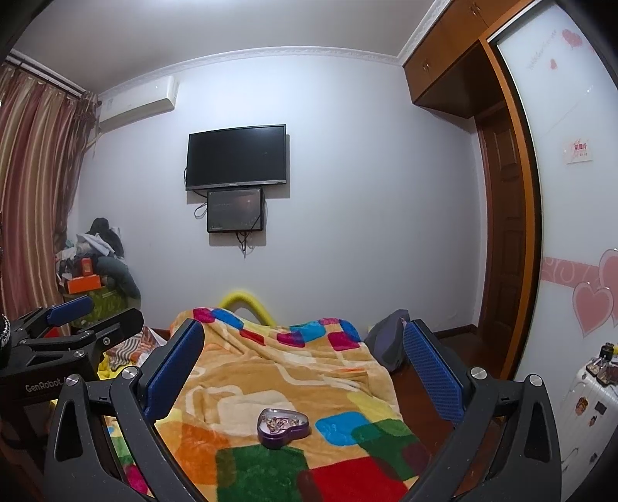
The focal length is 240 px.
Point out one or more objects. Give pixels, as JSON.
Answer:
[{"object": "white case", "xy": [587, 405]}]

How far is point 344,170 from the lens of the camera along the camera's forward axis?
1.607 meters

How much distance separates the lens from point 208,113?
4.996 feet

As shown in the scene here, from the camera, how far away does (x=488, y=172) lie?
1.500 m

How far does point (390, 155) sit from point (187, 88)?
1.769 metres

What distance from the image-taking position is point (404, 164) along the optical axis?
63.67 inches

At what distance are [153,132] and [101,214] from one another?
2.816 ft

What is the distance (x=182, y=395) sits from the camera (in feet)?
1.469

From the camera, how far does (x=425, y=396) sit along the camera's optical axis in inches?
43.71

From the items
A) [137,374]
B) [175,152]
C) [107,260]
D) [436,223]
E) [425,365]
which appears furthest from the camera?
[436,223]

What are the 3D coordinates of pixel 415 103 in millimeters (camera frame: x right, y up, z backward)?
(965, 1283, -1545)

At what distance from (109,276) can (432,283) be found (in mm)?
2536

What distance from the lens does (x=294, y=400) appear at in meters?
0.485

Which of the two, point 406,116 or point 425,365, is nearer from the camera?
point 425,365

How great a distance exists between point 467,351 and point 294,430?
183.8 cm

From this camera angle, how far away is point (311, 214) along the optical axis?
1631 millimetres

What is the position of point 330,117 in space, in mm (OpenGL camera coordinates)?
(222, 1030, -1562)

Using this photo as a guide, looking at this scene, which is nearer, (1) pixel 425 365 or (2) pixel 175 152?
(1) pixel 425 365
